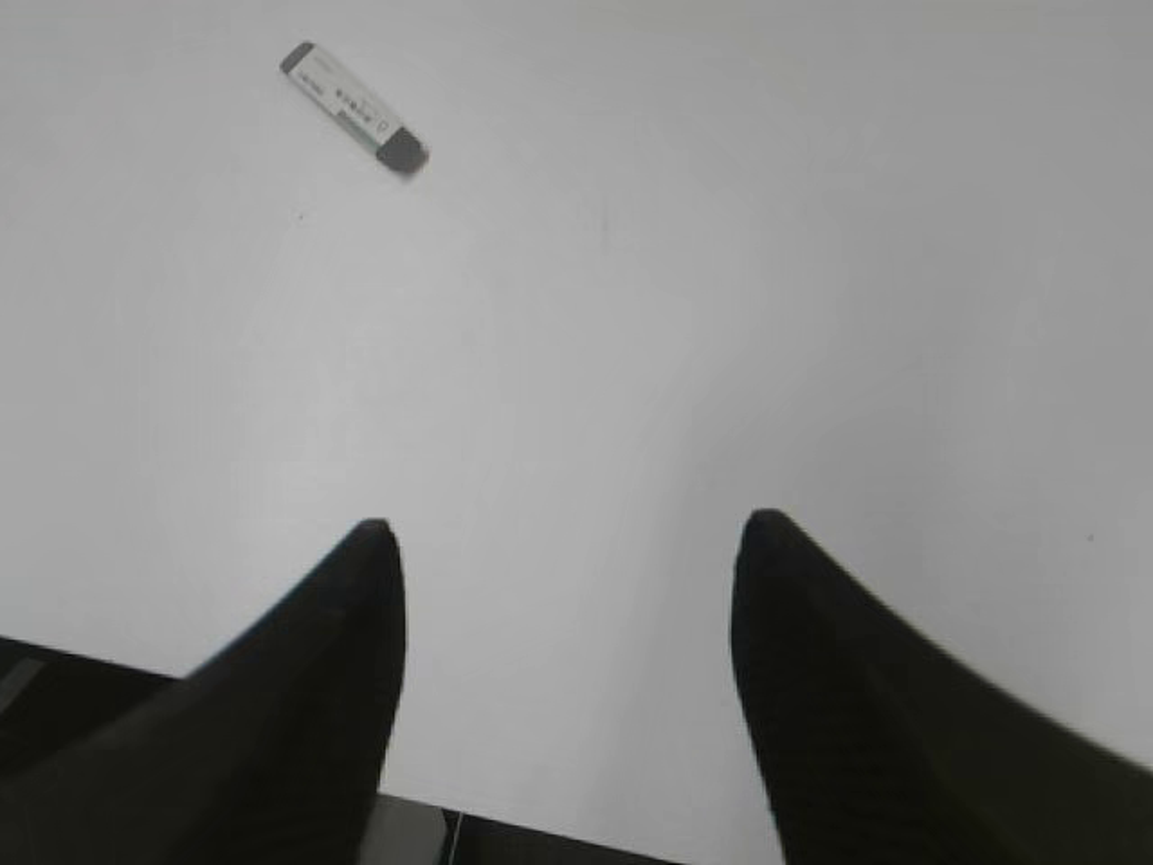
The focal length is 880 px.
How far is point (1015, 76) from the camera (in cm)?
35.0
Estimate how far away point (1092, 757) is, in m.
0.068
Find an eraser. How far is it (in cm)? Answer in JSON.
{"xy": [357, 109], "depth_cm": 33.4}
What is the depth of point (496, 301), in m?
0.342
